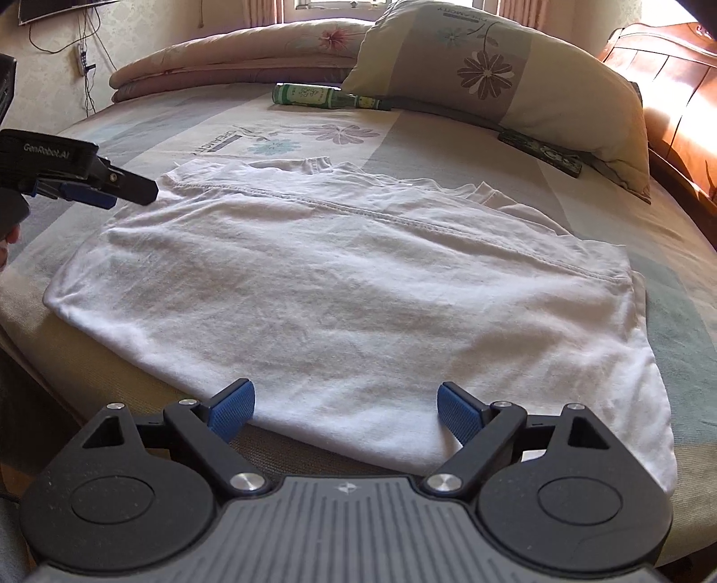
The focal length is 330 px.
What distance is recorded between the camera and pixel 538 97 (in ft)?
1.489

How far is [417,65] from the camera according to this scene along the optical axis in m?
0.513

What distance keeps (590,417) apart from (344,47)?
3.112 feet

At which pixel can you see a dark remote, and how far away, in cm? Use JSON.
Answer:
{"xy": [542, 153], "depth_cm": 46.3}

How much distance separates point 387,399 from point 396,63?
2.127 feet

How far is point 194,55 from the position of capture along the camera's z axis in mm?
800

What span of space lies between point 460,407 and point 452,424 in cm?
1.3

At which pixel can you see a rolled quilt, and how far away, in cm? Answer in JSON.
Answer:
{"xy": [233, 67], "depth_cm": 81.8}

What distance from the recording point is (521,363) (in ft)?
0.555

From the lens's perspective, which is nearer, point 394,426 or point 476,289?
point 394,426

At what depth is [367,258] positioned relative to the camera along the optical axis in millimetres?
226

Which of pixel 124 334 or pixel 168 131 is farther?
pixel 168 131

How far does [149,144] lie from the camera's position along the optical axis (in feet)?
1.457

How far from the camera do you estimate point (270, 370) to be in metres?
0.168

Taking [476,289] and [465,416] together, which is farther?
[476,289]

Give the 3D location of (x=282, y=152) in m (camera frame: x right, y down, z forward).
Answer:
(-0.084, -0.206, 0.399)

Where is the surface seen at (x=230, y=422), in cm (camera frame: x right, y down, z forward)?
(-4.4, 4.2, 11.5)

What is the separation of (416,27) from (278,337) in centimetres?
69.1

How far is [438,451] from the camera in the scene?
0.138m
